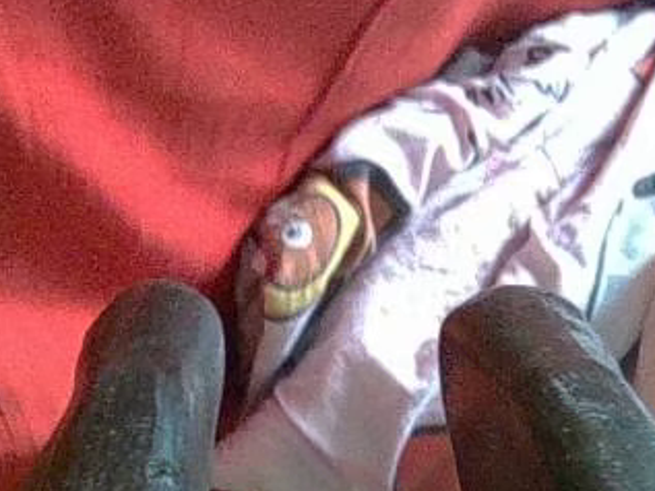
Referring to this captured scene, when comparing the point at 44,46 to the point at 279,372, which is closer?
the point at 44,46

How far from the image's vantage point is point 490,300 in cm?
9.8

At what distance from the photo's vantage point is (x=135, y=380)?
0.246 ft

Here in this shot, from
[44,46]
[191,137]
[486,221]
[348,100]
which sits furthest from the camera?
[486,221]

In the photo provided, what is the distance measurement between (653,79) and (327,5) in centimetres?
29.6

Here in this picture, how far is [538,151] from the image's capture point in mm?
419

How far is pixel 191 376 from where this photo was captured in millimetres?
82

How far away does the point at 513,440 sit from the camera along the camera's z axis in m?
0.079

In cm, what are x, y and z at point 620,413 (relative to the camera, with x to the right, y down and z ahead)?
(2.5, 1.4, 7.1)

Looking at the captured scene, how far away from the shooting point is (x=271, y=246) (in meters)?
0.338

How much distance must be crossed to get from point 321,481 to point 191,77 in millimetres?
224

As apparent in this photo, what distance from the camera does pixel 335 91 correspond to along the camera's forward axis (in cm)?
30.1

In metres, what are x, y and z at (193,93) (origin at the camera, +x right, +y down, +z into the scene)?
(-0.034, -0.038, 0.207)

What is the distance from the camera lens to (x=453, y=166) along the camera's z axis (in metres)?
0.398

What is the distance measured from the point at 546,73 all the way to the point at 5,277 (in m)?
0.329

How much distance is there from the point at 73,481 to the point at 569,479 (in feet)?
0.129

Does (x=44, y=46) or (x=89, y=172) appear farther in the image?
(x=89, y=172)

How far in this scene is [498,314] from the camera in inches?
3.71

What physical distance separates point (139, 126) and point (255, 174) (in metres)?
0.108

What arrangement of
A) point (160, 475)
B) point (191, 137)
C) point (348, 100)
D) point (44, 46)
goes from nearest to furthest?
point (160, 475) < point (44, 46) < point (191, 137) < point (348, 100)

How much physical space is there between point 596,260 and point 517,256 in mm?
34

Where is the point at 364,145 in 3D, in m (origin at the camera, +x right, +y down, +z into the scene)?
(0.016, -0.044, 0.372)
